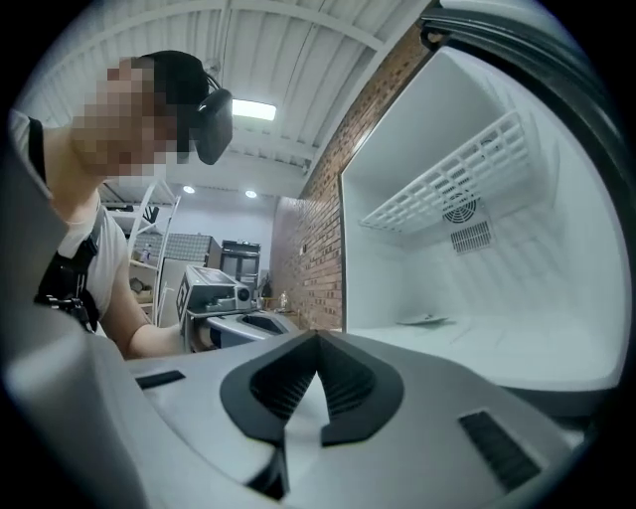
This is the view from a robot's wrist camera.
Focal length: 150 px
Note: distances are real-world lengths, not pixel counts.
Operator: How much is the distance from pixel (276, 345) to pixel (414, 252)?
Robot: Just about 41.4 cm.
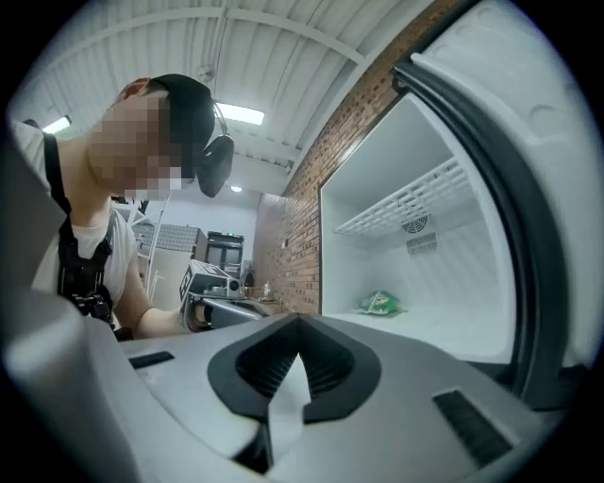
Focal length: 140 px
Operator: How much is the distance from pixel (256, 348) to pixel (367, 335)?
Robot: Just about 6.0 cm.
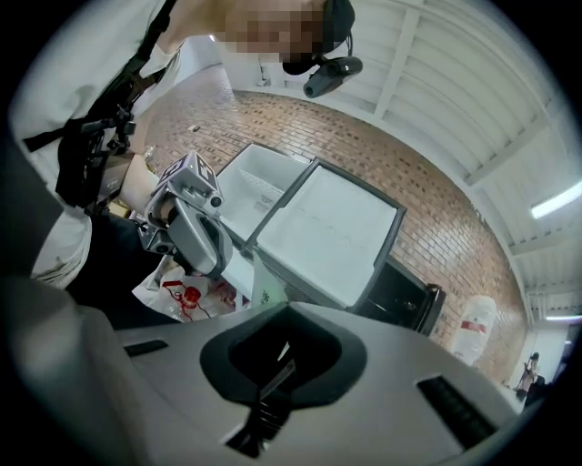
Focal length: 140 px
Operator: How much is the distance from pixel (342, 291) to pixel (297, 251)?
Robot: Just about 17.1 cm.
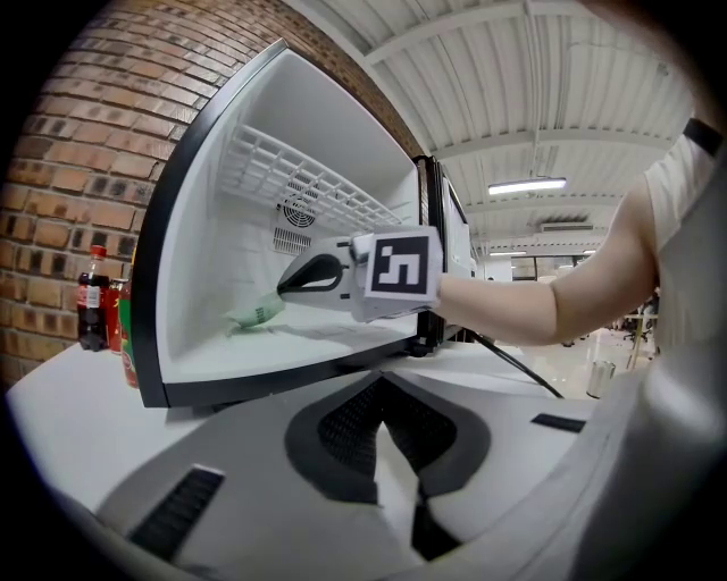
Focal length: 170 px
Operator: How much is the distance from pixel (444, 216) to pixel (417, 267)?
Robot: Just about 29.7 cm.
